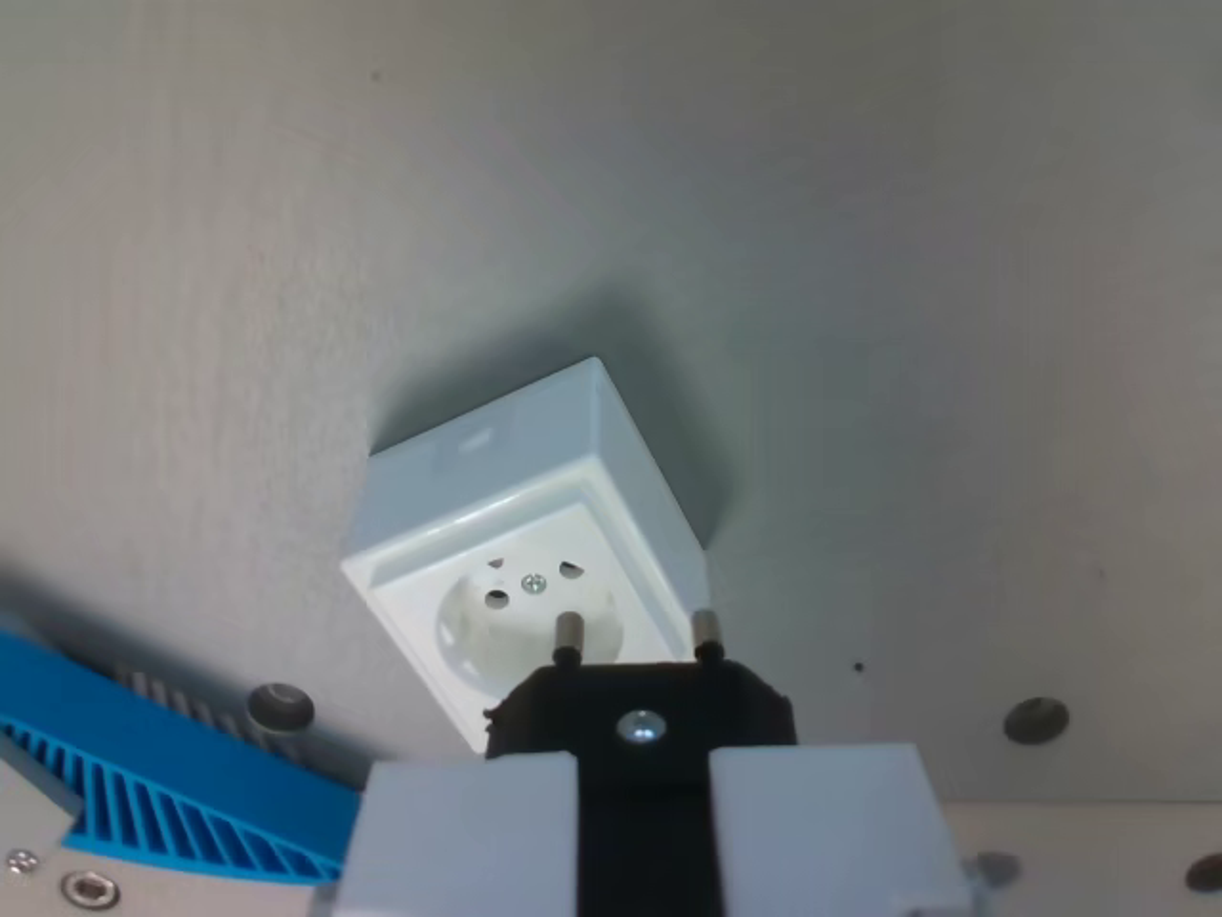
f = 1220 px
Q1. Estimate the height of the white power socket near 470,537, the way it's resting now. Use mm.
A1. 48

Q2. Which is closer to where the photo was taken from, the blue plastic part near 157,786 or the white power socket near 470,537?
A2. white power socket

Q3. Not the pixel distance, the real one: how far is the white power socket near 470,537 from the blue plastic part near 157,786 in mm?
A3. 119

